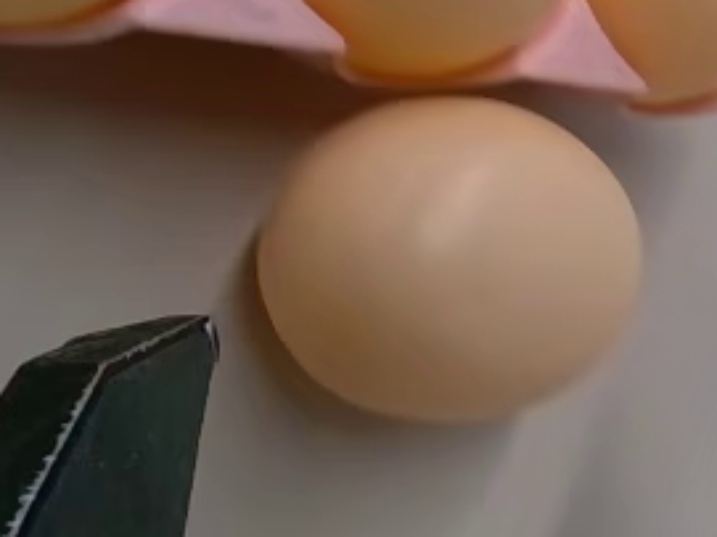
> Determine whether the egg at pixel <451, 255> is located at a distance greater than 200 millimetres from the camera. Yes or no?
no
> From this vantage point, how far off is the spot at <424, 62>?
Depth: 119 millimetres.
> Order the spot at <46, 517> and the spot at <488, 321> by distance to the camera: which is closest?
The spot at <46, 517> sits closer.
